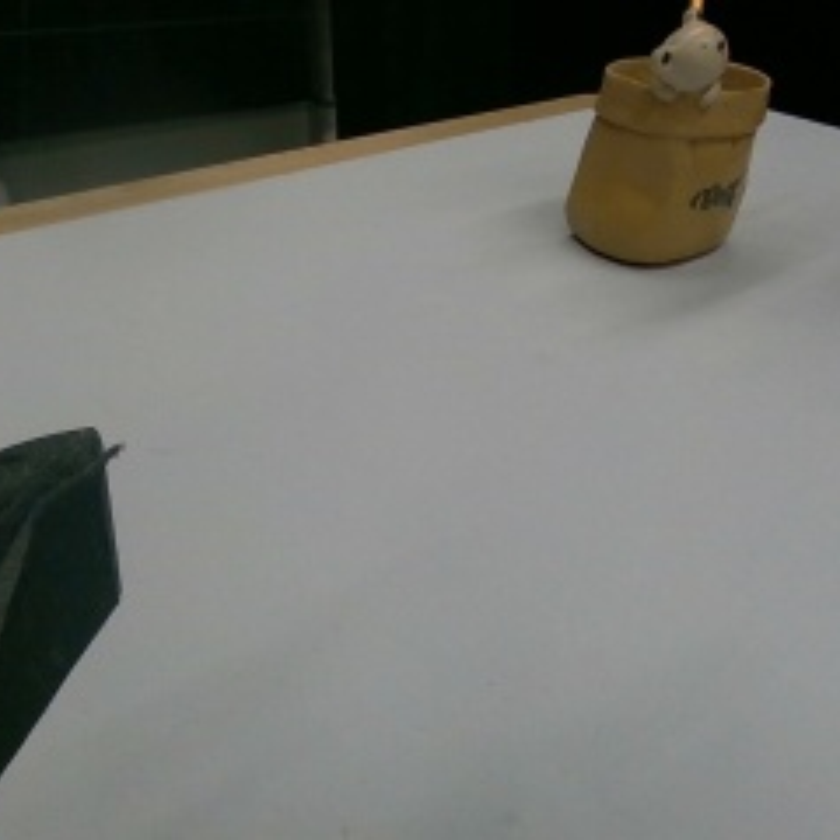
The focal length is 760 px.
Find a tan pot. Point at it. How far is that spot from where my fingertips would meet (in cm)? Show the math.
Where the fingertips would meet: pixel (479, 464), depth ≈ 11.2 cm
Tan pot: pixel (663, 159), depth ≈ 32.5 cm
Forward = object depth - fingertip depth = 32.5 - 11.2 = 21.3 cm
Right of the fingertips ≈ 9.9 cm
Down from the fingertips ≈ -11.8 cm
Total distance = sqrt(forward^2 + right^2 + down^2) = sqrt(21.3^2 + 9.9^2 + (-11.8)^2) = 26.3 cm
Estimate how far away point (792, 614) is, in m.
0.19
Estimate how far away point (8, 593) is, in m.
0.07
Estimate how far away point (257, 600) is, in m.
0.19
